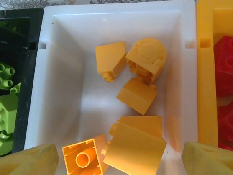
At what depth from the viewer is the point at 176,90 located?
0.408ft

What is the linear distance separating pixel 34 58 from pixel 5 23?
0.172ft

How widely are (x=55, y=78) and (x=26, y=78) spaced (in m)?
0.022

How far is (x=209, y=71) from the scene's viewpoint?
10.7 cm

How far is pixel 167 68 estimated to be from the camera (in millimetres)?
172

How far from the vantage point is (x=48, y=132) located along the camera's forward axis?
131 mm

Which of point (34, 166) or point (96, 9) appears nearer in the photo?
point (34, 166)

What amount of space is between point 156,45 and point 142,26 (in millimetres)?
23

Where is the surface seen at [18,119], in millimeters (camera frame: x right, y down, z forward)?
(-75, 24, 124)

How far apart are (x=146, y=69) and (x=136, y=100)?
0.032 metres

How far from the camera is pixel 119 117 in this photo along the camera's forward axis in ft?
0.617

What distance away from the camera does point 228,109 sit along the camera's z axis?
0.132m

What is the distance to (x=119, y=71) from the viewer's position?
185 millimetres

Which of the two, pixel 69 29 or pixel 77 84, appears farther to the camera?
pixel 77 84

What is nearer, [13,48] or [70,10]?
[70,10]

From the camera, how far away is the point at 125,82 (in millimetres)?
194

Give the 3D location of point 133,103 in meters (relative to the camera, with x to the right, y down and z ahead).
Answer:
(0.016, 0.015, 0.157)
